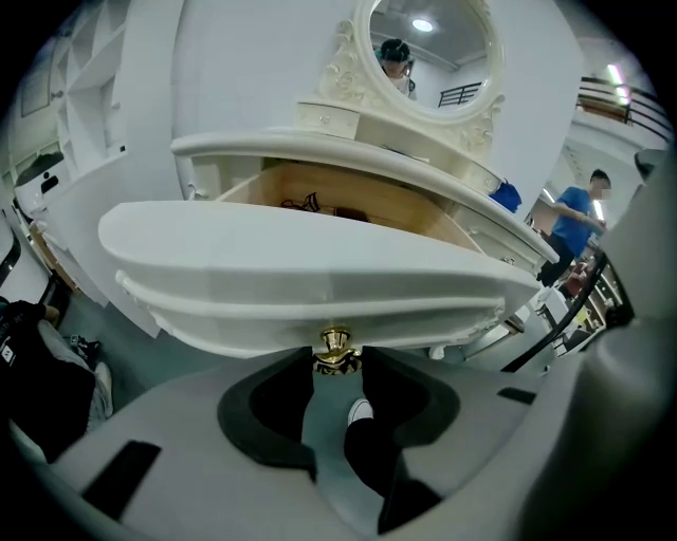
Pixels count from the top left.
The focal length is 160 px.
<question>Distance of the spot at (220, 150) from the lens?
Options: 3.2 cm | 1.5 cm | 7.0 cm | 15.2 cm</question>
<answer>15.2 cm</answer>
<question>Quick one: depth of the spot at (318, 413)?
Options: 52.2 cm | 24.8 cm</question>
<answer>52.2 cm</answer>
<question>Need the closer of the spot at (347, 165) and the spot at (459, 152) to the camera.
Options: the spot at (459, 152) | the spot at (347, 165)</question>
<answer>the spot at (347, 165)</answer>
<question>How far back from the lens is the spot at (413, 162)?
Options: 17.7 cm | 10.3 cm</question>
<answer>17.7 cm</answer>
<question>Could you estimate how far the spot at (450, 226) is from the camera?
Options: 40.0 cm | 127.8 cm | 71.5 cm | 22.4 cm</question>
<answer>22.4 cm</answer>
<question>Taking 90 cm as the threshold, is the spot at (370, 142) beyond it from the camera?
Options: Yes | No</question>
<answer>No</answer>
<question>Measure how far the spot at (370, 142) and the spot at (347, 165) are from each other.
Options: 23.4 cm | 41.4 cm</question>
<answer>41.4 cm</answer>
